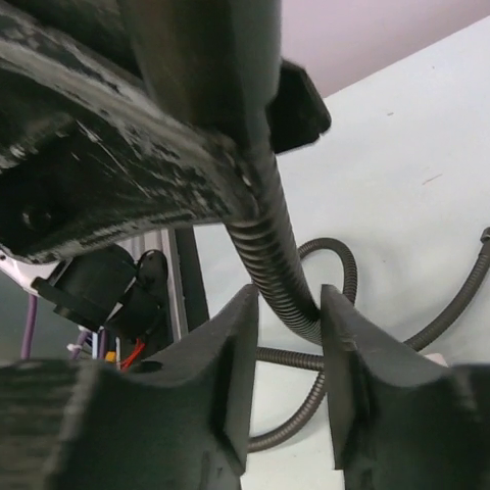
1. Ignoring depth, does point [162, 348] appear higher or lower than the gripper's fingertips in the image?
lower
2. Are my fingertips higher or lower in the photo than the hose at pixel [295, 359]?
higher
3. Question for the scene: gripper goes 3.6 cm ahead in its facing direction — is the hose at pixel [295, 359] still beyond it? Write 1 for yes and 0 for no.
1
